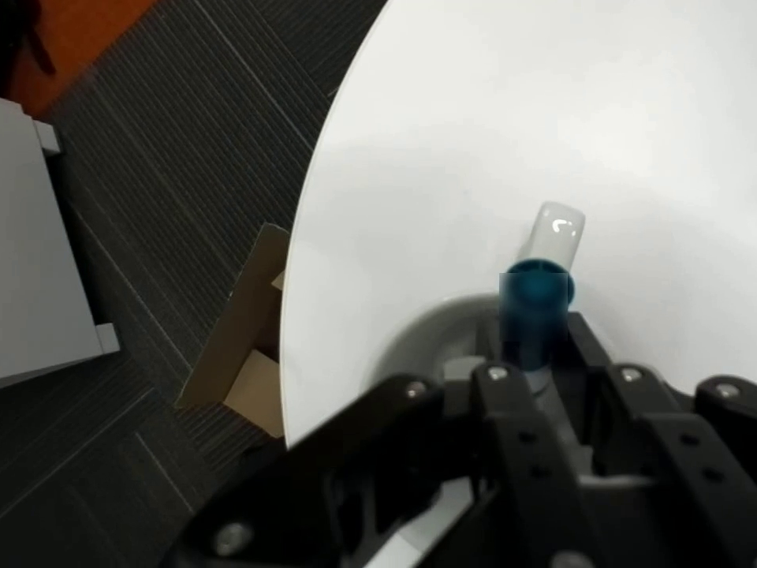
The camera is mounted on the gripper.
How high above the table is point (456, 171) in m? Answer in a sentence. Its height is 0.000m.
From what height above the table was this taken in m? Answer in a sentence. It's 0.276m up.
